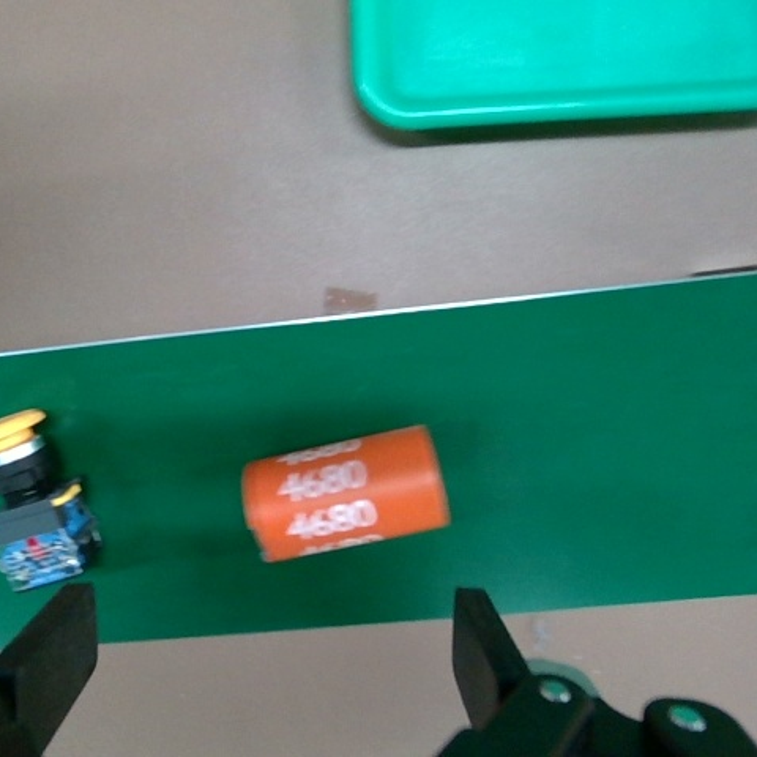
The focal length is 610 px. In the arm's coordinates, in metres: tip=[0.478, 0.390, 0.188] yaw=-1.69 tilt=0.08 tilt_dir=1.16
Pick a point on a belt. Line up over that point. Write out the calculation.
Belt: pixel (603, 410)
Spot straight below the gripper: (302, 529)
Error right in the picture ≈ 0.131 m
Error up in the picture ≈ 0.035 m
Picture right, in the arm's axes = (cos(yaw), sin(yaw)) = (cos(-1.69), sin(-1.69)) = (-0.119, -0.993)
Picture up, in the arm's axes = (-sin(yaw), cos(yaw)) = (0.993, -0.119)
Move = error right · picture right + error up · picture up = 0.131 · (-0.119, -0.993) + 0.035 · (0.993, -0.119) = (0.019, -0.134) m
New position = tip + move = (0.478, 0.390) + (0.019, -0.134) = (0.497, 0.256) m
Distance to move = √(0.019² + (-0.134)²) = 0.135 m
Lined up already (within 0.02 m)? 0.135 ≥ 0.02, so no
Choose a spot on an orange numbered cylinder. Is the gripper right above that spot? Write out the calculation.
Orange numbered cylinder: pixel (346, 489)
Spot straight below the gripper: (302, 529)
Error right in the picture ≈ 0.015 m
Error up in the picture ≈ 0.015 m
Picture right, in the arm's axes = (cos(yaw), sin(yaw)) = (cos(-1.69), sin(-1.69)) = (-0.119, -0.993)
Picture up, in the arm's axes = (-sin(yaw), cos(yaw)) = (0.993, -0.119)
Move = error right · picture right + error up · picture up = 0.015 · (-0.119, -0.993) + 0.015 · (0.993, -0.119) = (0.013, -0.017) m
New position = tip + move = (0.478, 0.390) + (0.013, -0.017) = (0.491, 0.373) m
Distance to move = √(0.013² + (-0.017)²) = 0.021 m
Lined up (within 0.02 m)? 0.021 ≥ 0.02, so no
